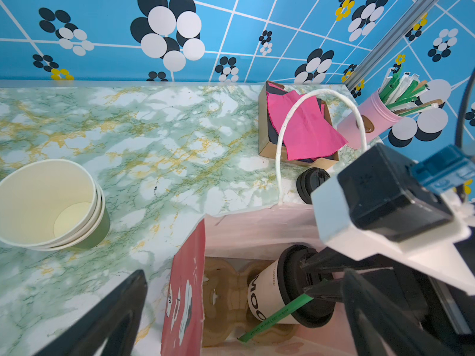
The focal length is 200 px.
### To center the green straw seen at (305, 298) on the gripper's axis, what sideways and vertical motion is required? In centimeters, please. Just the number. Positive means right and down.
[6.0, 10.3]

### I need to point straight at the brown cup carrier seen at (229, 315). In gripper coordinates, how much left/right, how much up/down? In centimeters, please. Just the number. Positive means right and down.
[-1.8, 24.5]

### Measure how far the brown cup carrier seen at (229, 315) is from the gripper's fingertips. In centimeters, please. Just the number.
27.2

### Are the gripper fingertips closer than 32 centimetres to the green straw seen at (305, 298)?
yes

